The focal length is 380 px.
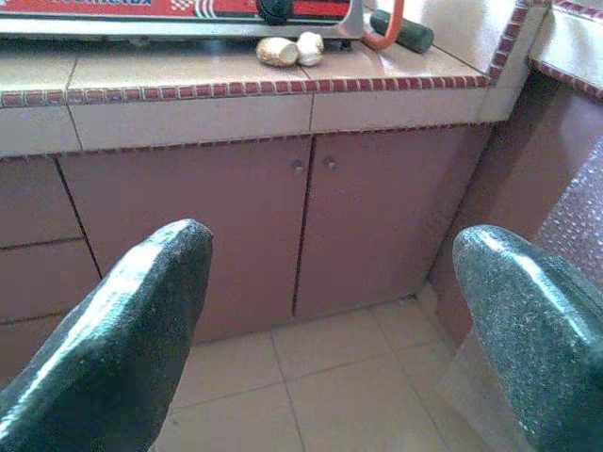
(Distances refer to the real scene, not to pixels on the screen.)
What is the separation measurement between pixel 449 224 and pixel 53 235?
79.5 cm

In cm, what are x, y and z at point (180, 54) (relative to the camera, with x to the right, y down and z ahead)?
(-17.1, -23.8, 53.5)

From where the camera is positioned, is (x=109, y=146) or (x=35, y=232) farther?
(x=35, y=232)

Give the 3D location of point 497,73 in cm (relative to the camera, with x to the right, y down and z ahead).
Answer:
(30.9, -23.2, 58.9)

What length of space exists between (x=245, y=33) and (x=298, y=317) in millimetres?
652

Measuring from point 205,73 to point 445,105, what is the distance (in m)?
0.366

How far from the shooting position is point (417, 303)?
1.047 meters

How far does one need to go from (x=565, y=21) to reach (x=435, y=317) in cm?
71.0

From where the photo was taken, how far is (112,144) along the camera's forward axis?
460mm

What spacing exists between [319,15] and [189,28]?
0.194 meters

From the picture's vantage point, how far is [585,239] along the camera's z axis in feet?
1.688

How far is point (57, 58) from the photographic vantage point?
488mm

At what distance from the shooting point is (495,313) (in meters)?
0.081

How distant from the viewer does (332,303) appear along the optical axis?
94.9cm

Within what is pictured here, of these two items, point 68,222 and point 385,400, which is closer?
point 68,222

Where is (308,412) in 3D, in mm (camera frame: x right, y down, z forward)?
(17, 417, 823)

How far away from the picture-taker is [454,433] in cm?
80.4

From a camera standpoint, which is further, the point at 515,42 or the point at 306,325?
the point at 306,325

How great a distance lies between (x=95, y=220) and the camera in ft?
1.909

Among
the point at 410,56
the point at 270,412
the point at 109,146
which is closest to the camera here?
the point at 109,146

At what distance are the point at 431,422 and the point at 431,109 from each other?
659 mm

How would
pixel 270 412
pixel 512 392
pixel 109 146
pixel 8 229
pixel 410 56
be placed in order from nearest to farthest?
pixel 512 392 → pixel 109 146 → pixel 8 229 → pixel 410 56 → pixel 270 412

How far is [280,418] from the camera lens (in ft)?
2.668
